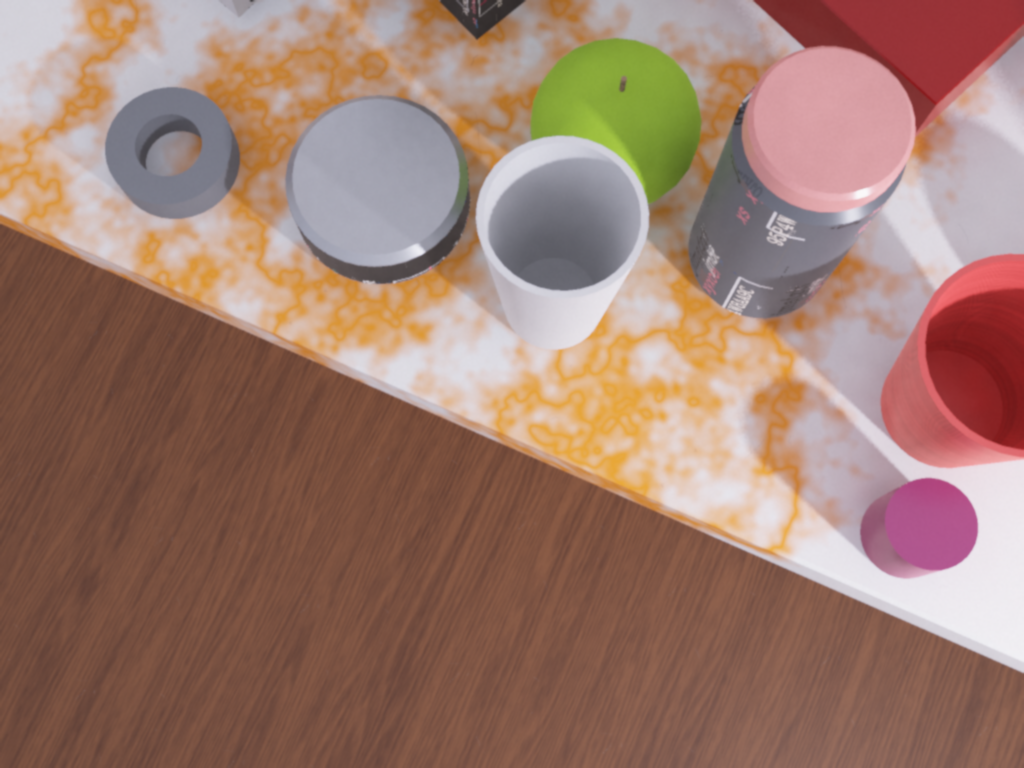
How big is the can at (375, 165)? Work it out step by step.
Actual size ≈ 8.7 cm
Edges: (370, 96), (385, 283)
Size in pixels = √((385 − 370)² + (283 − 96)²) = 188 px
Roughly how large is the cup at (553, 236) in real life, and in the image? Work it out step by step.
Actual size ≈ 6.6 cm
Edges: (480, 192), (623, 279)
Size in pixels = √((623 − 480)² + (279 − 192)²) = 167 px
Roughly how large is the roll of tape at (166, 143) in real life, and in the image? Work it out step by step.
Actual size ≈ 6.4 cm
Edges: (142, 94), (201, 212)
Size in pixels = √((201 − 142)² + (212 − 94)²) = 132 px
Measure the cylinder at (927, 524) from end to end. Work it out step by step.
Actual size ≈ 5.1 cm
Edges: (862, 543), (975, 511)
Size in pixels = √((975 − 862)² + (543 − 511)²) = 117 px
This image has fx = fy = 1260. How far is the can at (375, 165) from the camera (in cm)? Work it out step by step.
Depth = focal length × actual size ÷ size in pixels = 1260 × 8.7 ÷ 188 = 58.3 cm
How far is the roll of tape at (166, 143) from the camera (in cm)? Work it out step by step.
Depth = focal length × actual size ÷ size in pixels = 1260 × 6.4 ÷ 132 = 61.1 cm
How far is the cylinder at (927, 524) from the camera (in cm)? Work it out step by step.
Depth = focal length × actual size ÷ size in pixels = 1260 × 5.1 ÷ 117 = 54.9 cm
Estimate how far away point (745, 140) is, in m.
0.472
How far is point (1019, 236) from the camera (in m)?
0.611
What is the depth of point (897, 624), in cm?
121.2
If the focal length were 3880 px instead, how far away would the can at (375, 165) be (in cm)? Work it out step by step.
Depth = focal length × actual size ÷ size in pixels = 3880 × 8.7 ÷ 188 = 179.6 cm
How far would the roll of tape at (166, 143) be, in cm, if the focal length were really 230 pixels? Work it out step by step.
Depth = focal length × actual size ÷ size in pixels = 230 × 6.4 ÷ 132 = 11.2 cm
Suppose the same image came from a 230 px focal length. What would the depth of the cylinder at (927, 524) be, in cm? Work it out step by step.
Depth = focal length × actual size ÷ size in pixels = 230 × 5.1 ÷ 117 = 10.0 cm
